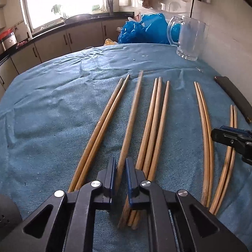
Prompt: In this image, which is closer: point x=158, y=72 or the single chopstick at pixel x=131, y=124? Answer in a sentence.
Response: Comparing point x=158, y=72 and the single chopstick at pixel x=131, y=124, the smaller distance from the camera belongs to the single chopstick at pixel x=131, y=124.

Prompt: Say the depth of point x=81, y=47. I need it in inches. Answer in a sentence.
Response: The camera's distance to point x=81, y=47 comes out to 38.9 inches.

Prompt: Tell me the distance from the viewpoint to point x=112, y=87. I need it in inches. Answer in a sentence.
Response: The scene depth at point x=112, y=87 is 7.8 inches.

Prompt: Distance of the single chopstick at pixel x=131, y=124 relative to point x=112, y=87? I need it in inches. Answer in a sentence.
Response: Going straight from point x=112, y=87 to the single chopstick at pixel x=131, y=124 covers 3.4 inches.

Prompt: How far back from the lens is point x=47, y=125? I need it in inches. Answer in a sentence.
Response: From the viewpoint of this photo, point x=47, y=125 is 6.0 inches away.

Prompt: How far is point x=168, y=136 from me, looking through this camera? I need it in inches. Answer in a sentence.
Response: Looking through the camera, point x=168, y=136 is about 5.8 inches away.

Prompt: I need to know: is point x=101, y=139 over 10 inches from the camera? Reply YES or NO.
Response: NO

